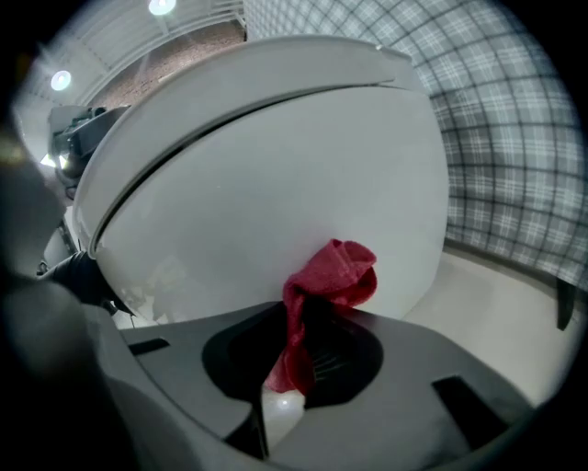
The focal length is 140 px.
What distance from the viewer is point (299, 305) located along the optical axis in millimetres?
97

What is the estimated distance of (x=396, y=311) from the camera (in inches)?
8.97

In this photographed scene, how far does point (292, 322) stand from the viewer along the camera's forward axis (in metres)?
0.096
